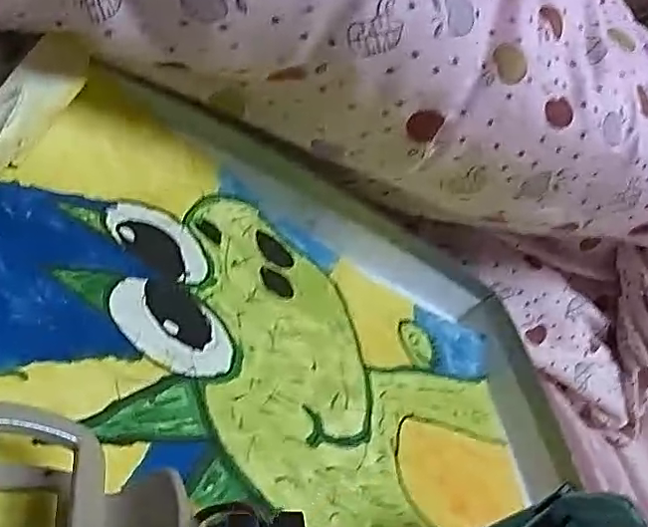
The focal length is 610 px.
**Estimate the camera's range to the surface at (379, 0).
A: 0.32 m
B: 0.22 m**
B

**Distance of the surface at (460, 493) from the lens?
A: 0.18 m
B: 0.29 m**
B

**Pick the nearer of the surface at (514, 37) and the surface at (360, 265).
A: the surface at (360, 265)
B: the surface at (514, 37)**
B

